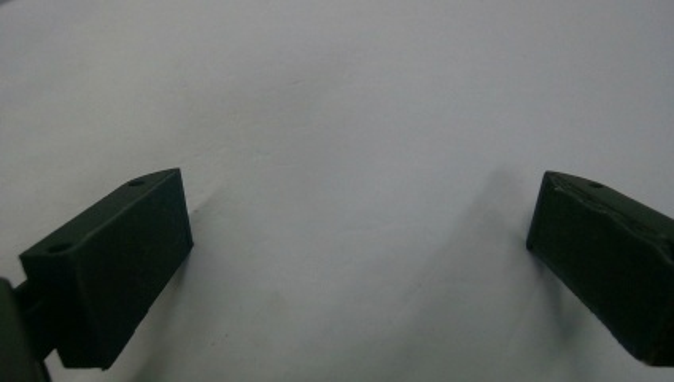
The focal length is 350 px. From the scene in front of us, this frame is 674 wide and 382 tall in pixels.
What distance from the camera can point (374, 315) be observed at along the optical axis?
0.09m

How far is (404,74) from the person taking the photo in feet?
0.40

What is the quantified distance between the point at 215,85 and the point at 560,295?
124 mm

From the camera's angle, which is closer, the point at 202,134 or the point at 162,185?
the point at 162,185

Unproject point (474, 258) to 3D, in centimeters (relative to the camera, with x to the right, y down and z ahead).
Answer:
(3.8, 1.9, 9.6)

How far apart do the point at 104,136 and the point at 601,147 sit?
16.2cm

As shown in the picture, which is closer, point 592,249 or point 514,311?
point 592,249

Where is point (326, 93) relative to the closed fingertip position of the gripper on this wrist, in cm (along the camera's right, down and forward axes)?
(-1.3, -3.6, 0.7)

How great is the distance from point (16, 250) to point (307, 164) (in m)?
0.08

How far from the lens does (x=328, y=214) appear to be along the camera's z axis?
0.10 m

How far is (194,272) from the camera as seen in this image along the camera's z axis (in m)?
0.09

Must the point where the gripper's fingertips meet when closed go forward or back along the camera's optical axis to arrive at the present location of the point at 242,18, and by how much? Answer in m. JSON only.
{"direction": "forward", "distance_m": 0.020}

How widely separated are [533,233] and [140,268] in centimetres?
9.6

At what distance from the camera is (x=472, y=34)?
0.13 metres

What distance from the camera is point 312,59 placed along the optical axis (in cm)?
12.4

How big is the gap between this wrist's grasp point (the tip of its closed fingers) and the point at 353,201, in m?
0.01

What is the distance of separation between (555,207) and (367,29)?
0.306 feet

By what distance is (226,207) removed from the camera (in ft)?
0.33

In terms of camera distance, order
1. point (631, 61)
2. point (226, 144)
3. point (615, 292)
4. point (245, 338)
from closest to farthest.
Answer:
point (615, 292) → point (245, 338) → point (226, 144) → point (631, 61)

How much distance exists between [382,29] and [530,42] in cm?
5.7

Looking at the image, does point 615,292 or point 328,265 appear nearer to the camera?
point 615,292

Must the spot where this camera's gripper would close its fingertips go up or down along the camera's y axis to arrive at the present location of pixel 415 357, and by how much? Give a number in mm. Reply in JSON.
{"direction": "down", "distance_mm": 39}

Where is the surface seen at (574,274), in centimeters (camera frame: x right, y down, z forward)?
(5.0, 1.8, 7.3)

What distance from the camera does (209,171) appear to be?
0.10 m

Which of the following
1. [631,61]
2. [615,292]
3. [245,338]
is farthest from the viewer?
[631,61]

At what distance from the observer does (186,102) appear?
0.12 metres

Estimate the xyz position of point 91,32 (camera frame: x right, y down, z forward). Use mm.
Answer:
(-91, -59, 127)
